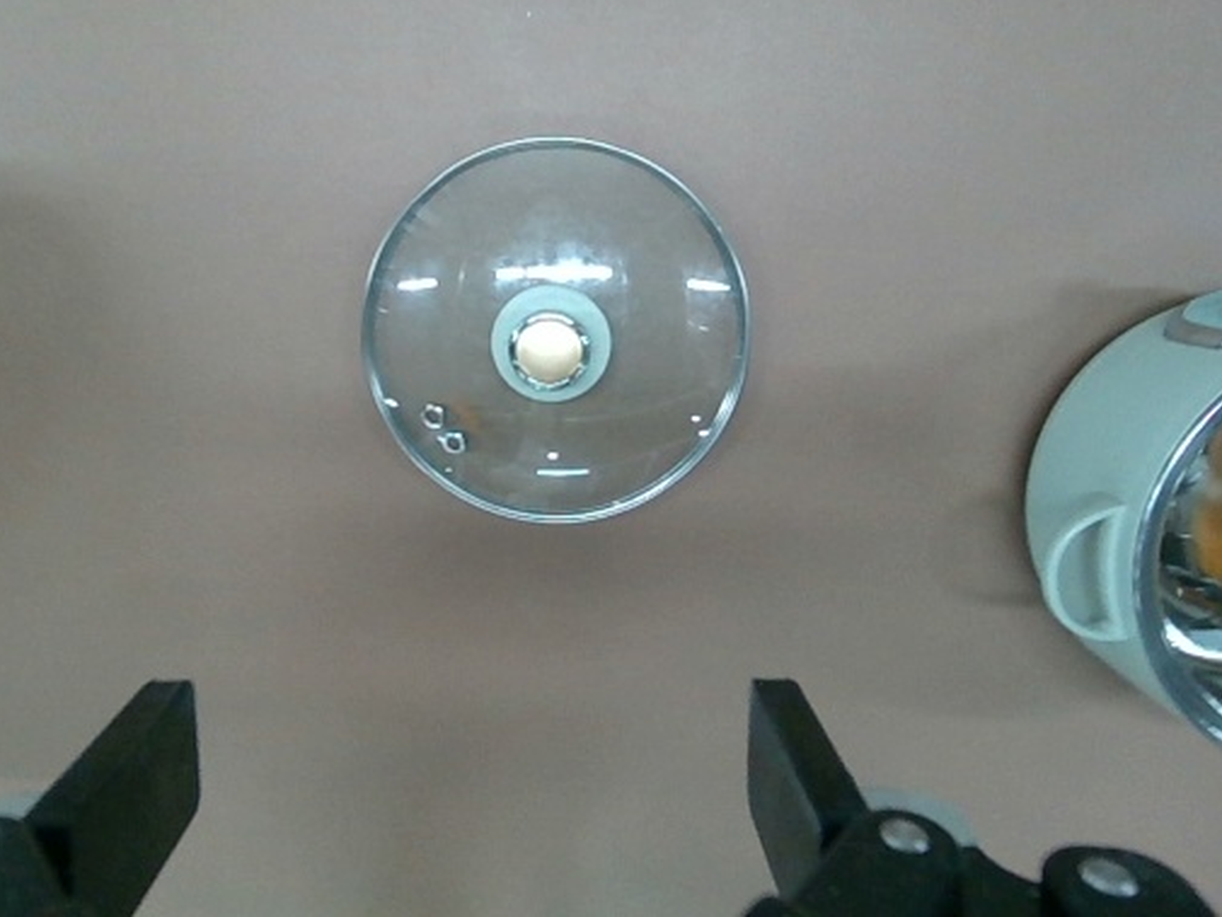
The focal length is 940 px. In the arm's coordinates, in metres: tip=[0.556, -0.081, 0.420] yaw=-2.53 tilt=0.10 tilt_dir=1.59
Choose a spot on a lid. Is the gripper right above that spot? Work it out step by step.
Lid: pixel (557, 330)
Spot straight below the gripper: (555, 337)
Offset right in the image ≈ 0.001 m
Offset up in the image ≈ 0.004 m
Image right, in the arm's axes = (cos(yaw), sin(yaw)) = (cos(-2.53), sin(-2.53)) = (-0.819, -0.574)
Image up, in the arm's axes = (-sin(yaw), cos(yaw)) = (0.574, -0.819)
Move = offset right × image right + offset up × image up = 0.001 × (-0.819, -0.574) + 0.004 × (0.574, -0.819) = (0.001, -0.004) m
New position = tip + move = (0.556, -0.081) + (0.001, -0.004) = (0.557, -0.085) m
Distance to move = √(0.001² + (-0.004)²) = 0.004 m
Lined up (within 0.02 m)? 0.004 < 0.02, so yes
